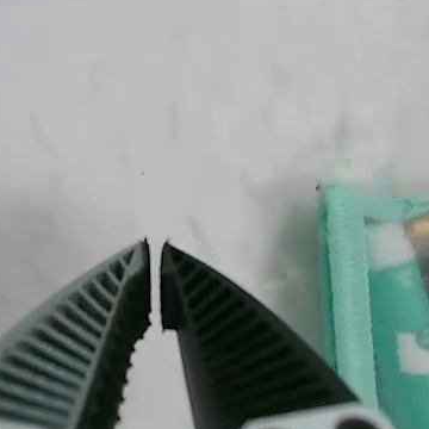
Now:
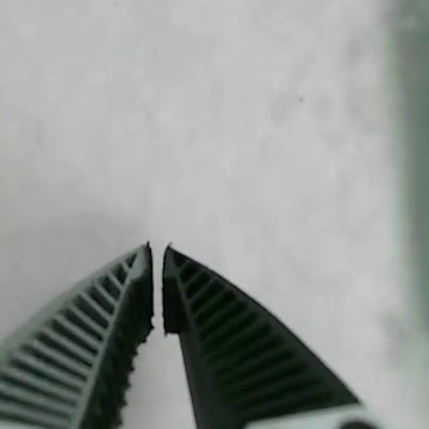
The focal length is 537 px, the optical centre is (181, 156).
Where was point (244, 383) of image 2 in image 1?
on the gripper
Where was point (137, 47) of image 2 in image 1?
hidden
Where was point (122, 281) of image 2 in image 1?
on the gripper
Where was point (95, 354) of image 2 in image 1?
on the gripper
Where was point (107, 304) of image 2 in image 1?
on the gripper
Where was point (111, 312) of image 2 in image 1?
on the gripper
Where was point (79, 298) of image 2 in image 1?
on the gripper
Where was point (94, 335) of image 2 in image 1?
on the gripper
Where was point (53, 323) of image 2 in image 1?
on the gripper
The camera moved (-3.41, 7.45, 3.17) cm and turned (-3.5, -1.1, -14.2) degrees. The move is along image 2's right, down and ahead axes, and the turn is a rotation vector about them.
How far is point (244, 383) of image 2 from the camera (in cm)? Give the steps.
Same point in image 1: it moves with the camera, so can't triangulate
Depth by eye ≈ 9.1 cm
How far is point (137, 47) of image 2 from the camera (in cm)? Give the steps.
Same point in image 1: hidden, so can't triangulate
Depth by eye ≈ 19.7 cm
